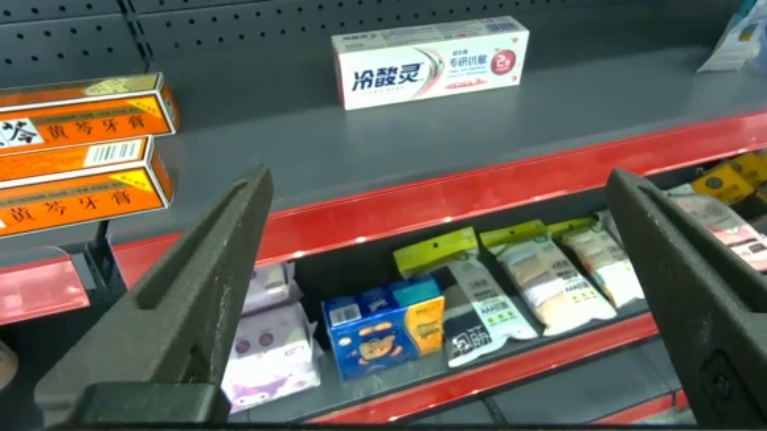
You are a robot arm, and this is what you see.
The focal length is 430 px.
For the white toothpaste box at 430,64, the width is 0.070 metres.
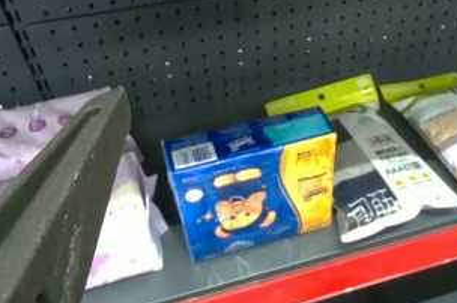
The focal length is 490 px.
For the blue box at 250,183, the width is 0.154 metres.
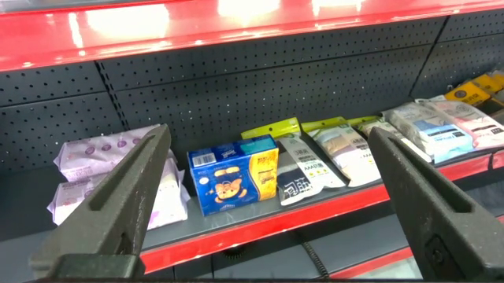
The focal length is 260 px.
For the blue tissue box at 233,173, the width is 0.156 metres.
